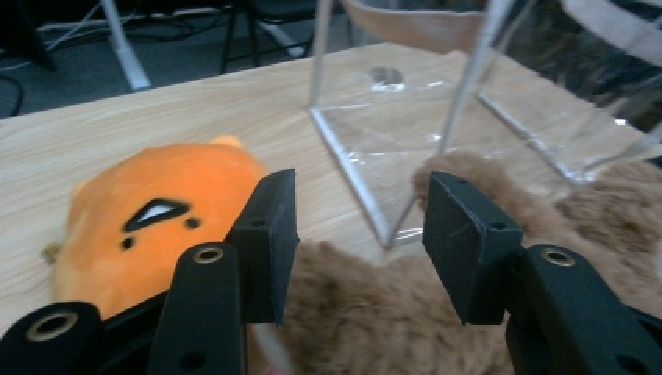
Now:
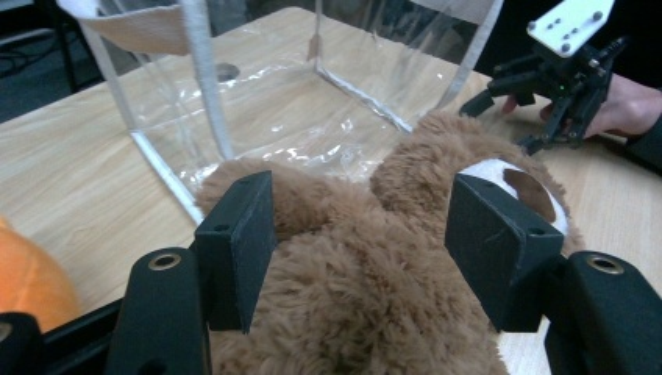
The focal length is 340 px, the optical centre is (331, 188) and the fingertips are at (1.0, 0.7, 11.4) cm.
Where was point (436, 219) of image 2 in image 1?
[638, 260]
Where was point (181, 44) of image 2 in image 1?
[451, 44]
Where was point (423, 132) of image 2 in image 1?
[619, 177]
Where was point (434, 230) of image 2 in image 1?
[636, 269]
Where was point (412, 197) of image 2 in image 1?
[614, 233]
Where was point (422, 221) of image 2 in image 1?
[622, 257]
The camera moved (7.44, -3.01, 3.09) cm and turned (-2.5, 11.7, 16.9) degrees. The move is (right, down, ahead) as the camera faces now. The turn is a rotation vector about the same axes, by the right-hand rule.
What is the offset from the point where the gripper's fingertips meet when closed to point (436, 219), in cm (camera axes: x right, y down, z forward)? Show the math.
Match in image 1: (638, 260)
Lens distortion: small
Without the rotation = (638, 260) rotated by (2.5, -11.7, -16.9) degrees = (535, 166)
Disparity in x = 535 - 436 = 99 px
Pixels from centre = 535 - 331 = 204 px
Depth = (focal length · move right - pixels from centre · move ahead) / disparity = (340 · 7.44 - 204 · 3.09) / 99 = (2529.6 - 630.36) / 99 = 1899.24 / 99 = 19.2 cm
Right of the camera = (x - centre x) · depth / focal length = (436 - 331) · 19.2 / 340 = 5.9 cm
Down from the camera = (y - centre y) · depth / focal length = (219 - 188) · 19.2 / 340 = 1.8 cm
From the fingertips = (right, down, depth) - fingertips = (5.9, 1.8, 19.2) - (1.0, 0.7, 11.4) = (4.9, 1.1, 7.8) cm
Between the fingers? no
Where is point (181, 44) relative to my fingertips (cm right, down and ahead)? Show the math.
Match in image 1: (451, 44)
Lens distortion: small
Without the rotation = (451, 44) rotated by (2.5, -11.7, -16.9) degrees = (332, 14)
Disparity in x = 332 - 181 = 151 px
Pixels from centre = 332 - 331 = 1 px
Depth = (focal length · move right - pixels from centre · move ahead) / disparity = (340 · 7.44 - 1 · 3.09) / 151 = (2529.6 - 3.09) / 151 = 2526.51 / 151 = 16.7 cm
Right of the camera = (x - centre x) · depth / focal length = (181 - 331) · 16.7 / 340 = -7.4 cm
Down from the camera = (y - centre y) · depth / focal length = (44 - 188) · 16.7 / 340 = -7.1 cm
From the fingertips = (right, down, depth) - fingertips = (-7.4, -7.1, 16.7) - (1.0, 0.7, 11.4) = (-8.4, -7.8, 5.3) cm
Between the fingers? no
